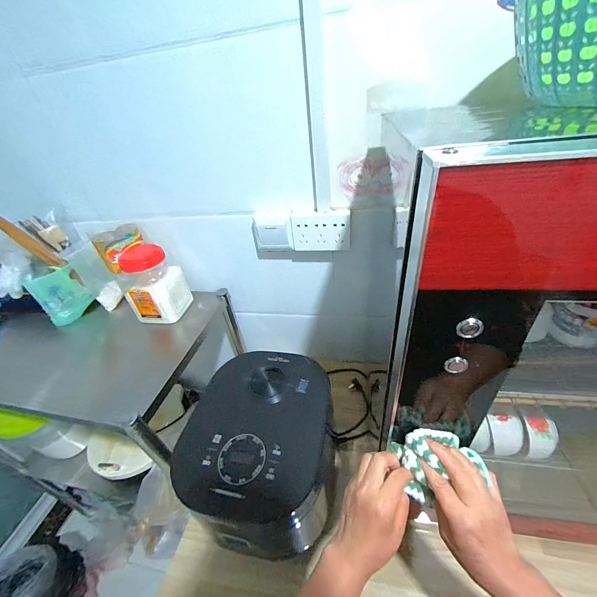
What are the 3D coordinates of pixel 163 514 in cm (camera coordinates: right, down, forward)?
(-49.7, 79.8, 103.9)

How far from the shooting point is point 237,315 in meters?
0.806

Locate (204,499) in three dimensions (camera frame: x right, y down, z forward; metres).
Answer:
(-0.147, 0.314, 0.441)

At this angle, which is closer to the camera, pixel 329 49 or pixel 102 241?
pixel 329 49

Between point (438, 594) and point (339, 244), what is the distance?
64.4cm

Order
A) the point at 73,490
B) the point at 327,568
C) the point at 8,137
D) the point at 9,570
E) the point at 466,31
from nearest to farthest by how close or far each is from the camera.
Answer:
the point at 327,568, the point at 466,31, the point at 8,137, the point at 9,570, the point at 73,490

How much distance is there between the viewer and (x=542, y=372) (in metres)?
0.515

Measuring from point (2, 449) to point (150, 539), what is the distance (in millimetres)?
587

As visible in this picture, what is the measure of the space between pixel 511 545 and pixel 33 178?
3.539ft

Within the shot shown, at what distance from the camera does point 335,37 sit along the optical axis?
1.477 feet

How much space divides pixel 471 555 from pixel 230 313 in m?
0.660

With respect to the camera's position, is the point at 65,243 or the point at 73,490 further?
the point at 73,490

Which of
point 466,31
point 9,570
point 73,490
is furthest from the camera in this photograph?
point 73,490

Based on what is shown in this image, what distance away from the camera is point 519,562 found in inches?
11.19

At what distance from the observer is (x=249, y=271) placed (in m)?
0.799

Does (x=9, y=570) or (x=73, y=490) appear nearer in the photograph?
(x=9, y=570)

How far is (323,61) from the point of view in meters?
0.463

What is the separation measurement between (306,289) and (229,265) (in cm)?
22.4

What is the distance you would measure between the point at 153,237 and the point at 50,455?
850 millimetres

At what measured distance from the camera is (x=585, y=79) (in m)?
0.248

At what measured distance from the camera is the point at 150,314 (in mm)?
660

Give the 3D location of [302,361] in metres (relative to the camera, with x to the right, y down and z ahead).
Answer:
(0.008, 0.136, 0.609)

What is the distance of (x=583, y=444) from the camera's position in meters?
0.567
